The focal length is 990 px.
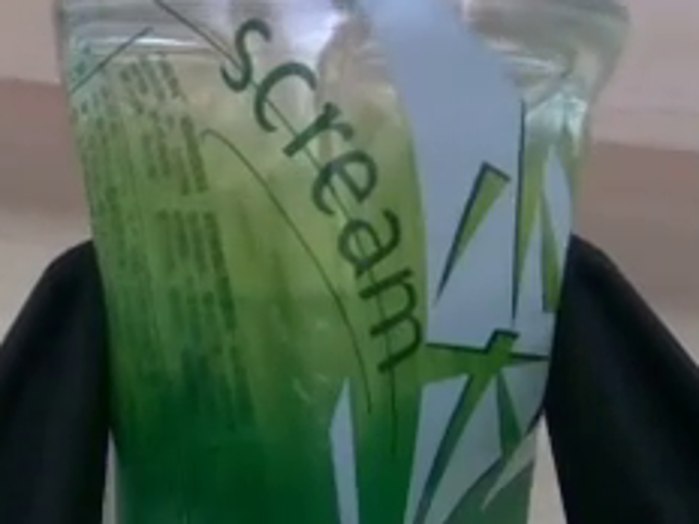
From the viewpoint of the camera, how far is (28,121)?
49.7cm

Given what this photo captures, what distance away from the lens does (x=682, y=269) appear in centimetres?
36.8

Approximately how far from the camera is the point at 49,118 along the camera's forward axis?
0.496 m

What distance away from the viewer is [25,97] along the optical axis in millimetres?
520

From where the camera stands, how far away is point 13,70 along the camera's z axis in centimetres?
54.1
